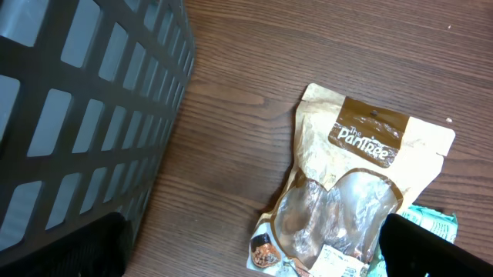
1. What's the along-axis gap between the gripper tips and the brown Pantree snack bag at x=370, y=151? Answer in m. Just the number.
0.159
2. What's the along-axis gap between the gripper tips and the snack pouch at x=441, y=223? Answer in m. Just the number.
0.126
3. In which lateral direction, left or right, does the snack pouch at x=441, y=223 sit relative to the gripper?
right
4. How far left or right should I steer the arm to line up with the brown Pantree snack bag at x=370, y=151? Answer in m.
right by 0.130
